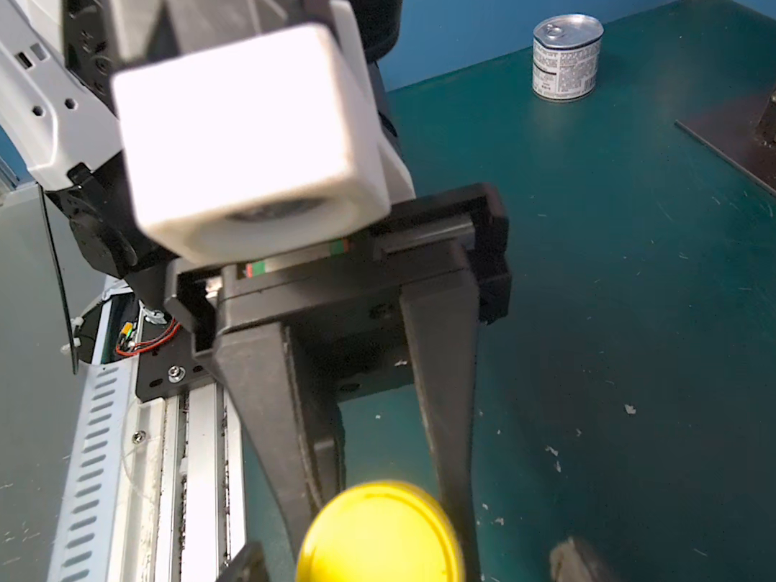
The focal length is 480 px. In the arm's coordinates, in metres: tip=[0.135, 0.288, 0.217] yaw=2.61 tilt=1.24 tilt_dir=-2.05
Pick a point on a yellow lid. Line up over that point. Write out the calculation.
Yellow lid: at (380, 567)
Going straight down, the gripper lands at: (405, 576)
Error right in the image ≈ -0.004 m
Error up in the image ≈ 0.001 m
Image right, in the arm's axes = (cos(yaw), sin(yaw)) = (cos(2.61), sin(2.61)) = (-0.862, 0.507)
Image up, in the arm's axes = (-sin(yaw), cos(yaw)) = (-0.507, -0.862)
Move = error right × image right + error up × image up = -0.004 × (-0.862, 0.507) + 0.001 × (-0.507, -0.862) = (0.003, -0.003) m
Target = tip + move = (0.135, 0.288) + (0.003, -0.003) = (0.138, 0.285) m
Length of the move = √(0.003² + (-0.003)²) = 0.004 m
Lined up already (within 0.02 m)? 0.004 < 0.02, so yes
